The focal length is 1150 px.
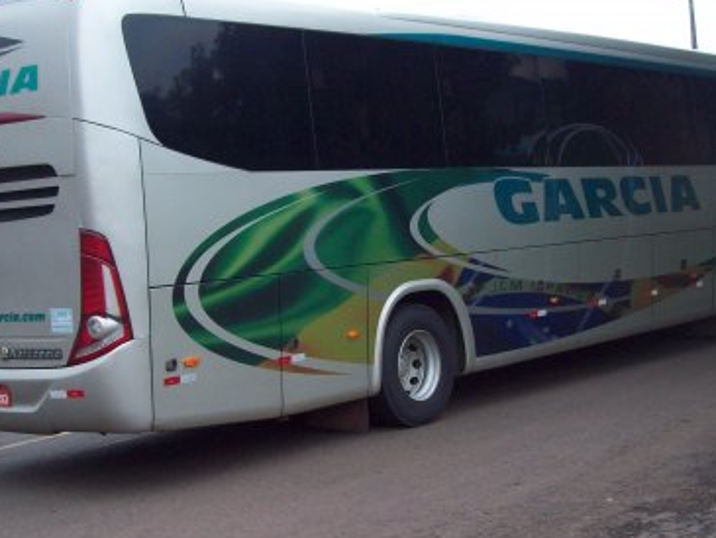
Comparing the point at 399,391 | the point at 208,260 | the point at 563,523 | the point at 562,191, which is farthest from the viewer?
the point at 562,191

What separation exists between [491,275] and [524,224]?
75 cm

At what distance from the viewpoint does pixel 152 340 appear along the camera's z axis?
783 cm

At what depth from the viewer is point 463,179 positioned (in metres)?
10.4

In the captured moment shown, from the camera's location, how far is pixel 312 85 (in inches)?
356

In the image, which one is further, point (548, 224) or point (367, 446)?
point (548, 224)

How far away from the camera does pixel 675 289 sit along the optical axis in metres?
13.4

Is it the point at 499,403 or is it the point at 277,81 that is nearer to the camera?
the point at 277,81

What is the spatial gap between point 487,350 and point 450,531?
13.1 ft

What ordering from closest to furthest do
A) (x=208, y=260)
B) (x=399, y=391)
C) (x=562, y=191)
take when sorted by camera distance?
(x=208, y=260) → (x=399, y=391) → (x=562, y=191)

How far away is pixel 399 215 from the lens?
9.74 metres

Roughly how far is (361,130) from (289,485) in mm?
3035

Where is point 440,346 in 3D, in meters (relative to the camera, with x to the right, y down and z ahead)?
(0.73, 0.68, 10.14)

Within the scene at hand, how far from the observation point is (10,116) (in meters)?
8.00

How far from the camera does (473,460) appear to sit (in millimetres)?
8549

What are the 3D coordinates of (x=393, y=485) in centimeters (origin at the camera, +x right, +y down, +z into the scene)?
(24, 147, 787)

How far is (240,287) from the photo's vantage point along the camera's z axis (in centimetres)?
842

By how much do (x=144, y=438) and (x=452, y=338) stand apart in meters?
2.92

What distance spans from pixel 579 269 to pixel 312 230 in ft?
12.8

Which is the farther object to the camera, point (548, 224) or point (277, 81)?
point (548, 224)

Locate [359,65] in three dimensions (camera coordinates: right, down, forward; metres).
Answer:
(0.02, -1.69, 9.48)

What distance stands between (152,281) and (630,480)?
138 inches

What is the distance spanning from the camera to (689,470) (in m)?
7.98
